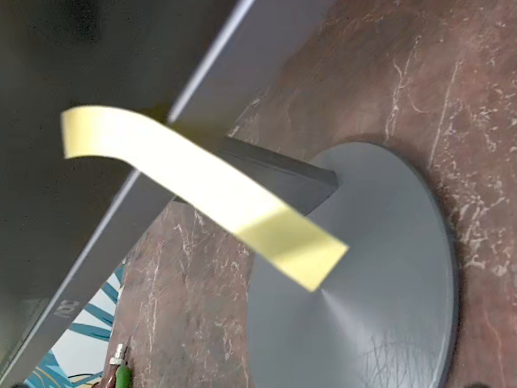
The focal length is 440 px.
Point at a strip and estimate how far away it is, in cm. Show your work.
Location: (102, 130)
Edge pixels: (63, 113), (336, 262)
Span in the image = sqrt((336 - 63)^2 + (262 - 113)^2) = 311 px
Physical span: about 7.5 cm
Distance = focal length * physical span / span in the image = 440 * 7.5 / 311 = 10.6 cm
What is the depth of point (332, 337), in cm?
27.7
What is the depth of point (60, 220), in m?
0.147
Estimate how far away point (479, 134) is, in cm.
24.1
